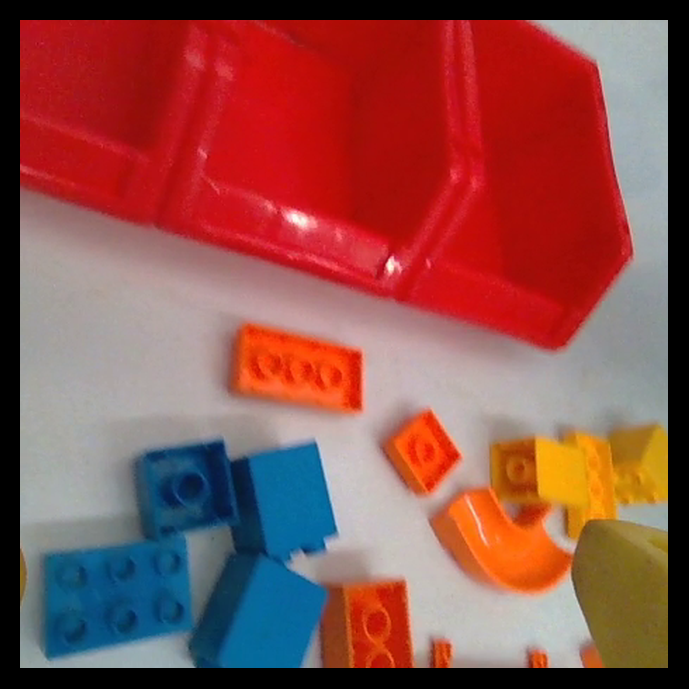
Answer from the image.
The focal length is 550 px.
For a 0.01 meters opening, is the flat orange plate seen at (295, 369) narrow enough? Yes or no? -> no
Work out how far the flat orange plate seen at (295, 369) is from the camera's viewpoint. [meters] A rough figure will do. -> 0.26 meters
